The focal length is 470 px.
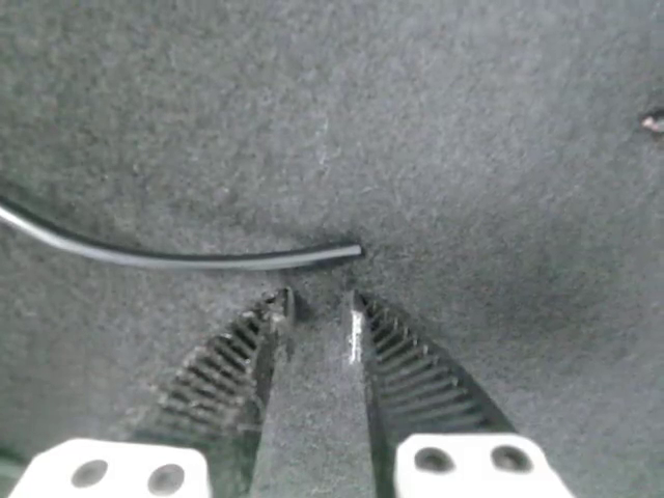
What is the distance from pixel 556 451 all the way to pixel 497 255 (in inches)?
2.94

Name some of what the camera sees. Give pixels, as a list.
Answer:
- black cable (347, 250)

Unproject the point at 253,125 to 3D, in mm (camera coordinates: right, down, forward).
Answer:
(-19, -30, 122)

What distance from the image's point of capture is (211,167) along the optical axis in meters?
0.126

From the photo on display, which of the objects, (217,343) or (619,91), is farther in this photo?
(217,343)

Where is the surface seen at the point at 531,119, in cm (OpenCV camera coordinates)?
(5.2, -3.1, 11.9)

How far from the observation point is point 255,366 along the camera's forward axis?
0.115m

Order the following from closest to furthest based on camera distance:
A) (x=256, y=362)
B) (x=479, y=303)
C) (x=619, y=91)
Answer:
(x=619, y=91) < (x=256, y=362) < (x=479, y=303)

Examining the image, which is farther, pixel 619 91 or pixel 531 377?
pixel 531 377

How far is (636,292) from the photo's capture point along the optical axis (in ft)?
0.377

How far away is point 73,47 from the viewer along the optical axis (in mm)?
101

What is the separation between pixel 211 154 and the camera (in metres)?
0.125

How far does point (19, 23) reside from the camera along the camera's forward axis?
0.094 metres

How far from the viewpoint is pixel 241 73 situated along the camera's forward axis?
0.385 ft

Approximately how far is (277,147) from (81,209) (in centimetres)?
5.3

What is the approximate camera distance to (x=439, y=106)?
4.70 inches

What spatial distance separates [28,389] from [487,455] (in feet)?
0.496

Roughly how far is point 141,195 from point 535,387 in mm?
133
